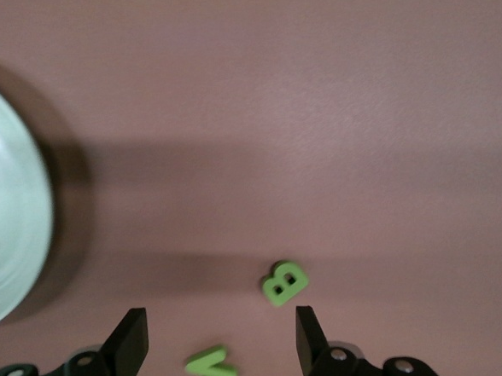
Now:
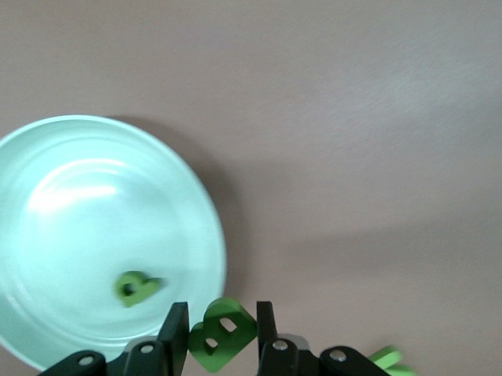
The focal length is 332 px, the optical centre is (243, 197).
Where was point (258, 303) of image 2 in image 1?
on the gripper
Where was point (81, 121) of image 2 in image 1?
out of view
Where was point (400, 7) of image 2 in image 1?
[280, 12]
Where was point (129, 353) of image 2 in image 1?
on the gripper
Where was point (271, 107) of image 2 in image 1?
[135, 84]
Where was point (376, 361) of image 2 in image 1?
[202, 358]
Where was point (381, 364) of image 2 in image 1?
[206, 361]
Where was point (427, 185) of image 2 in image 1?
[278, 195]
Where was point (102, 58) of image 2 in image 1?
out of view
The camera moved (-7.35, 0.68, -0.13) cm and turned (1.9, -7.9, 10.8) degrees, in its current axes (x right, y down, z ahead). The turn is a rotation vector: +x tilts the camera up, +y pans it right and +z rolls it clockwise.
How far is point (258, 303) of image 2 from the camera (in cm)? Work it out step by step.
Same point in image 1: it moves with the camera, so can't triangulate
Depth ≈ 15.3 cm
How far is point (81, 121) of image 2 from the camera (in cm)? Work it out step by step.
Same point in image 1: out of view, so can't triangulate
Depth ≈ 21.9 cm
